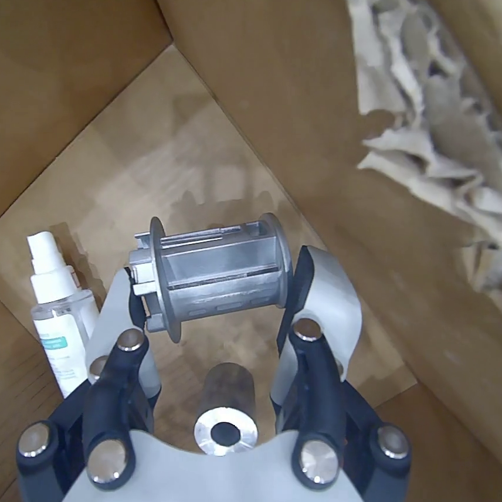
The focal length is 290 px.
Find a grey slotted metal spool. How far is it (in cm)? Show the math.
Location: (215, 278)
Opposite edges: (130, 281), (291, 276)
Size in pixels = √((291 - 130)² + (281 - 276)²) = 161 px
Physical size ≈ 6.1 cm
Depth = focal length · physical size / size in pixels = 290 · 6.1 / 161 = 11.0 cm
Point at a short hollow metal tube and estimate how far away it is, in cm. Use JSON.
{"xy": [230, 402], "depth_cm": 16.9}
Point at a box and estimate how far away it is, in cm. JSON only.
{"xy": [7, 62], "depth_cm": 10.8}
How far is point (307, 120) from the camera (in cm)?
8.0
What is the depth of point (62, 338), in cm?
17.7
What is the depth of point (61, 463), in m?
0.07
